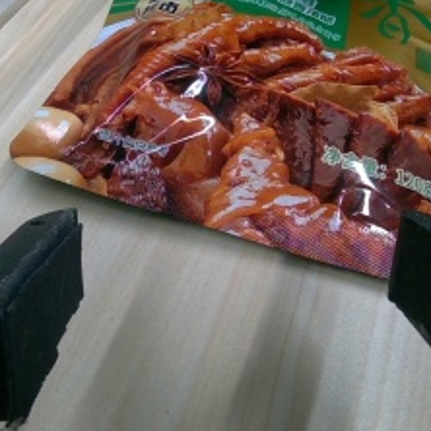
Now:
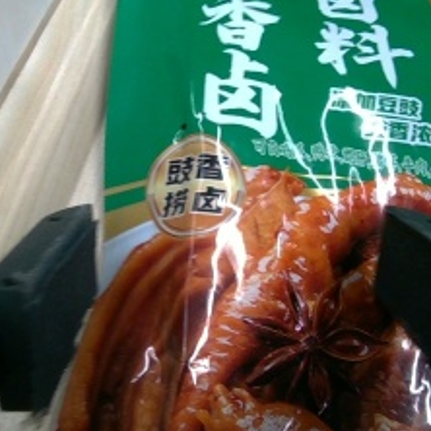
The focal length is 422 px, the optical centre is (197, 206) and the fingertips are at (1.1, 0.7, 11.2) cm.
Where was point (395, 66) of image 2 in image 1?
out of view
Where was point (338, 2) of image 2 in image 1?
out of view
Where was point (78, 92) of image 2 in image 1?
out of view
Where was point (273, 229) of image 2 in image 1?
[203, 24]
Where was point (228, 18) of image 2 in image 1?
out of view
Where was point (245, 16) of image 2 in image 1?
out of view
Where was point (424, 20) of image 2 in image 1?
out of view
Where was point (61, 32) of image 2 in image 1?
out of view
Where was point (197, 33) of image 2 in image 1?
out of view
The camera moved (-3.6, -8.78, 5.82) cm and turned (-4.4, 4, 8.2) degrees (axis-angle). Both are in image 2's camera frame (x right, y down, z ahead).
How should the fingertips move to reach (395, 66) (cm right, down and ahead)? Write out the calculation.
Match in image 1: out of view, so can't triangulate
Depth ~ 12.1 cm
Right of the camera = (x - centre x) * depth / focal length = (395 - 197) * 12.1 / 422 = 5.7 cm
Down from the camera = (y - centre y) * depth / focal length = (66 - 206) * 12.1 / 422 = -4.0 cm
From the fingertips = (right, down, depth) - fingertips = (5.7, -4.0, 12.1) - (1.1, 0.7, 11.2) = (4.6, -4.7, 0.9) cm
Between the fingers? no
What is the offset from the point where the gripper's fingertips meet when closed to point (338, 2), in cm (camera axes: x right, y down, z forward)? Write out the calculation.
Match in image 1: out of view, so can't triangulate
Depth ~ 13.1 cm
Right of the camera = (x - centre x) * depth / focal length = (338 - 197) * 13.1 / 422 = 4.4 cm
Down from the camera = (y - centre y) * depth / focal length = (2 - 206) * 13.1 / 422 = -6.3 cm
From the fingertips = (right, down, depth) - fingertips = (4.4, -6.3, 13.1) - (1.1, 0.7, 11.2) = (3.3, -7.0, 1.9) cm
Between the fingers? no
